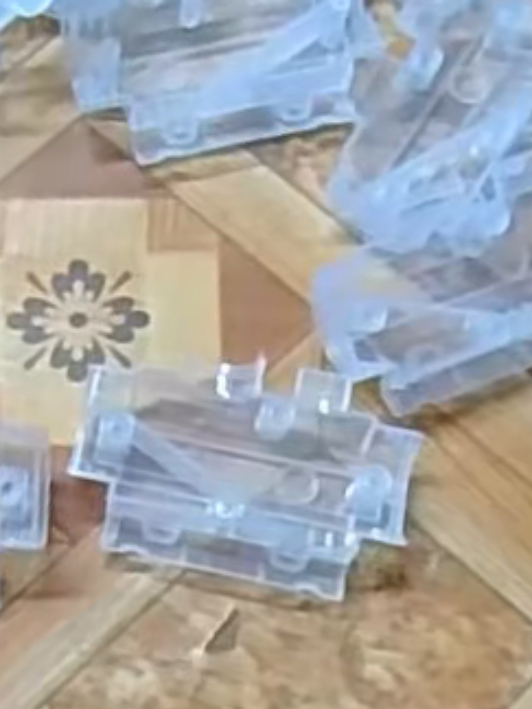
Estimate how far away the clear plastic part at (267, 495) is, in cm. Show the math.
Edges: (76, 438), (406, 508)
Real span ≈ 7.0 cm
Span in the image = sqrt((406 - 76)^2 + (508 - 438)^2) = 337 px
Focal length ≈ 1370 px
Depth = focal length * real span / span in the image = 1370 * 7.0 / 337 = 28.5 cm
